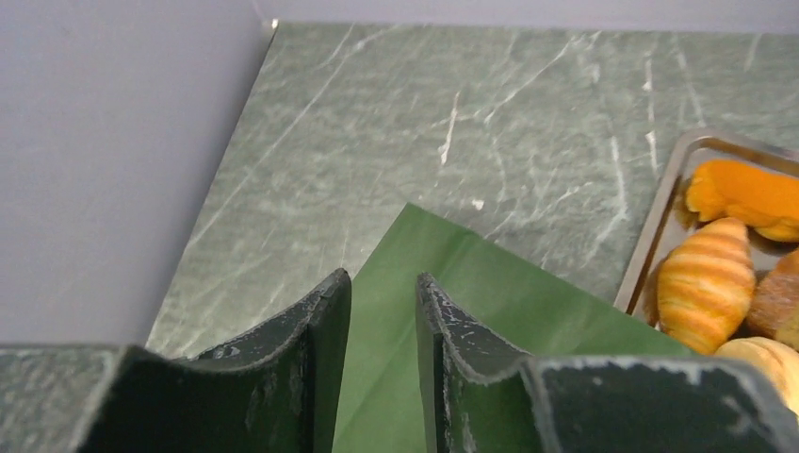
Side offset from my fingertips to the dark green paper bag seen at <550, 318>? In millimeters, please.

Close to 106 mm right.

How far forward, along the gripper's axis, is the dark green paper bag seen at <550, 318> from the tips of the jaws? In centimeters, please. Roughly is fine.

About 4 cm.

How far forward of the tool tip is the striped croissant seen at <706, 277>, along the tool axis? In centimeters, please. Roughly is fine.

The striped croissant seen at <706, 277>: 10 cm.

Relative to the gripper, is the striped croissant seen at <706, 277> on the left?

nope

